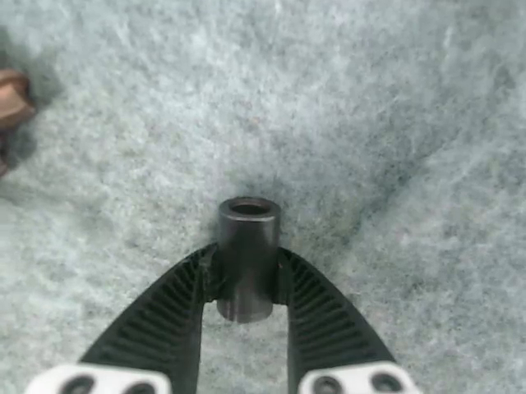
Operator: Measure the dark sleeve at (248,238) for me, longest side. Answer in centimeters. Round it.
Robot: approx. 4 centimeters
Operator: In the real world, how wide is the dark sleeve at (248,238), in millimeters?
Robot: approx. 16 millimeters
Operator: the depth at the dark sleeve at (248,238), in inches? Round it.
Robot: approx. 4 inches
